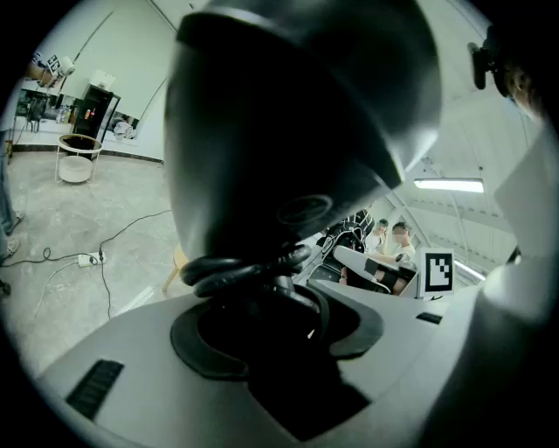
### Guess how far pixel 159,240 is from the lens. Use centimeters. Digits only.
106

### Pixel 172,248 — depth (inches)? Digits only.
44

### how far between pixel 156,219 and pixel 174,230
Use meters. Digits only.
0.26

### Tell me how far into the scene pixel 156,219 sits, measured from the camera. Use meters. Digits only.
1.23

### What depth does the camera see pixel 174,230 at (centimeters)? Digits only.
131

